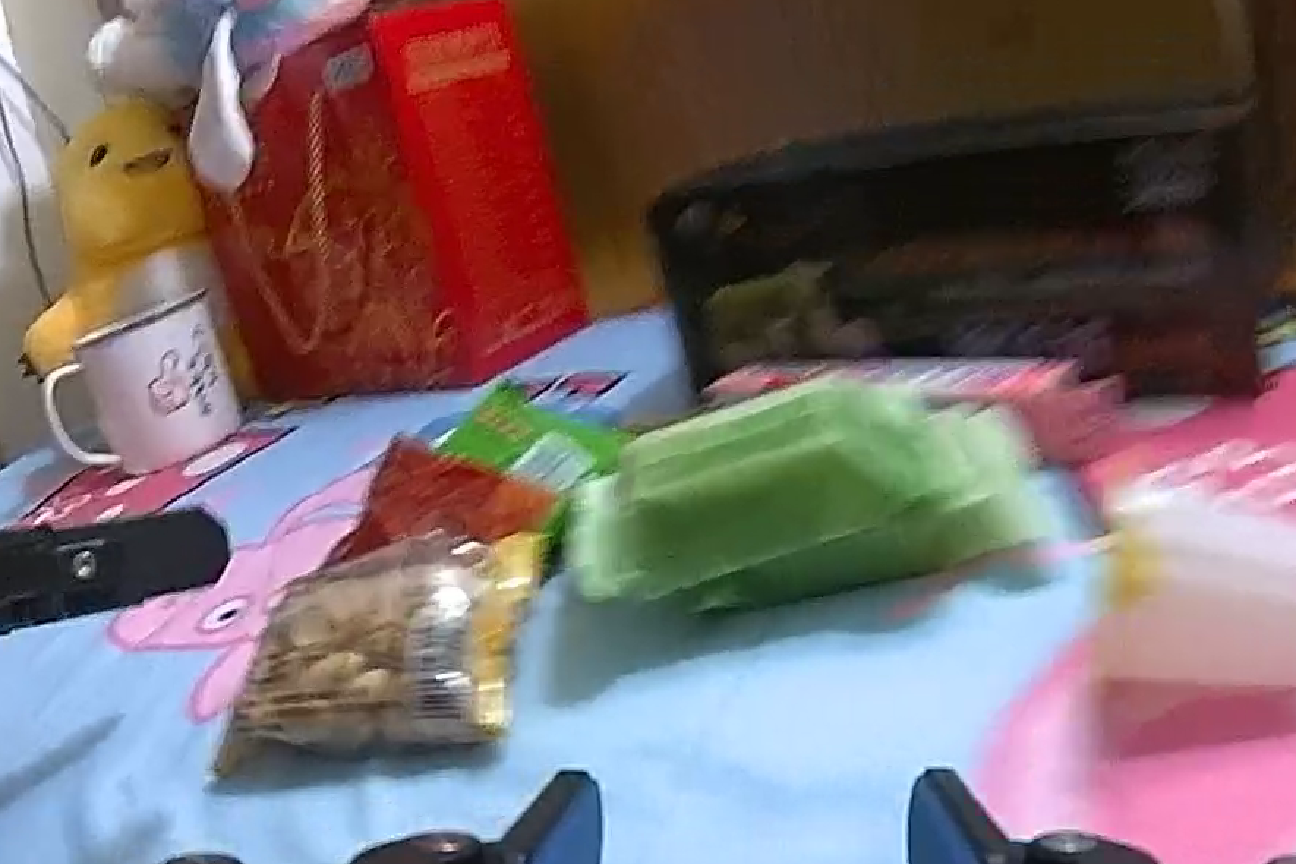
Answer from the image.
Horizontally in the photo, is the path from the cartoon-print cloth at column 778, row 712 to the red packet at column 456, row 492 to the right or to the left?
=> left
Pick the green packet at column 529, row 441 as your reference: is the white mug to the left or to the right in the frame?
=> left
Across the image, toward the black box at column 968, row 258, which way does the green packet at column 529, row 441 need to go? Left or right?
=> right
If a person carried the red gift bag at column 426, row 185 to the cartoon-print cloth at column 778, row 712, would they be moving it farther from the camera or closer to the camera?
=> closer
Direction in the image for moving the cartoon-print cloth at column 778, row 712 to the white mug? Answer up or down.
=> up
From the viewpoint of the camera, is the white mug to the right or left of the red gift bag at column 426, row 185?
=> left
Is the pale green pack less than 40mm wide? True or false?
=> false
